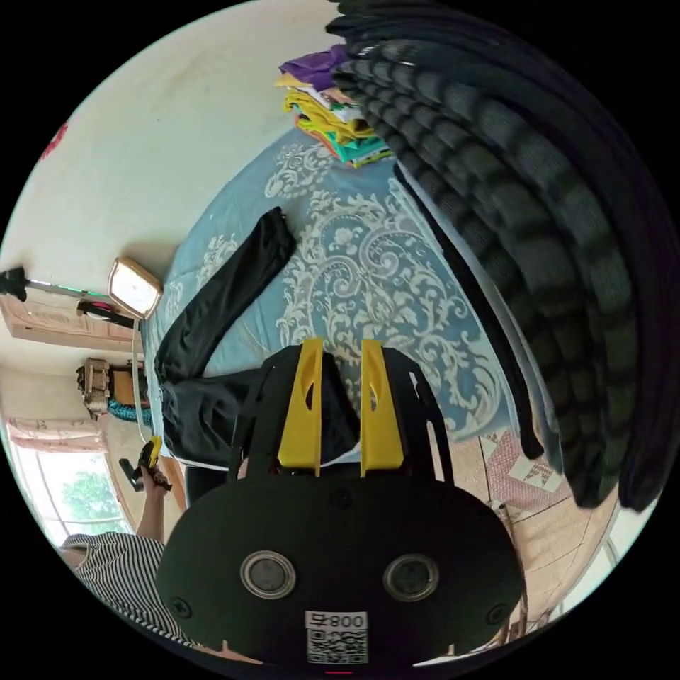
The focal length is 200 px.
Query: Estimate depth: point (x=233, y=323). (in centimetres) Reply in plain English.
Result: 38.5 cm from the camera.
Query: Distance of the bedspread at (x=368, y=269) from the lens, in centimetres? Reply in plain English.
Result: Approximately 25.6 cm.
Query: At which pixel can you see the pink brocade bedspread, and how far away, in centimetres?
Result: This photo doesn't show any pink brocade bedspread.
